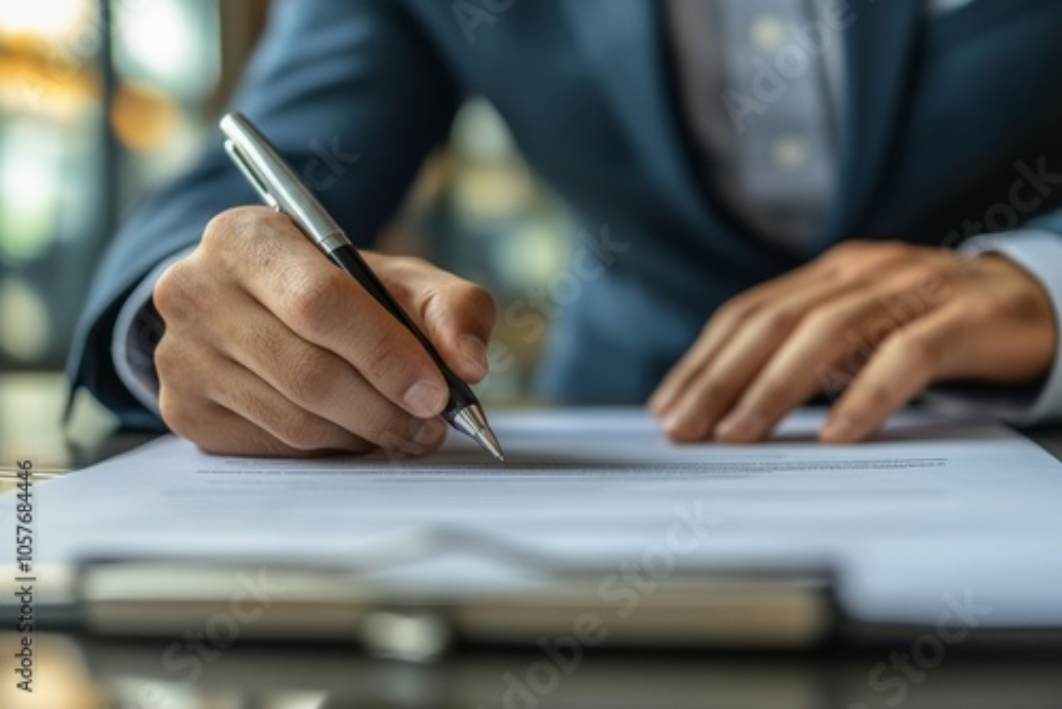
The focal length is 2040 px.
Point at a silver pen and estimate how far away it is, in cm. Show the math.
Position in the image: (340, 253)
Edges: (226, 117), (502, 457)
Apparent size = sqrt((502 - 226)**2 + (457 - 117)**2) = 438 px
True size ~ 13.0 cm
Distance from the camera = focal length * true size / apparent size = 2040 * 13.0 / 438 = 60.5 cm
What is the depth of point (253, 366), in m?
0.603
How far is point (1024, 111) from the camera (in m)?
0.880
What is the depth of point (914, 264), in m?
0.741
